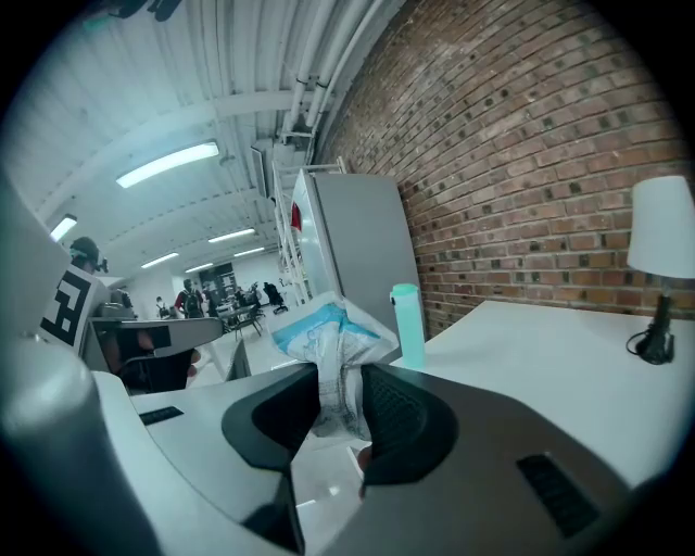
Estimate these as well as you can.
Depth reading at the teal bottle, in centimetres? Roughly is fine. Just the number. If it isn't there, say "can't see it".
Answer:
38
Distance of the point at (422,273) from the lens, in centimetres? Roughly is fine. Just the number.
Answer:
96
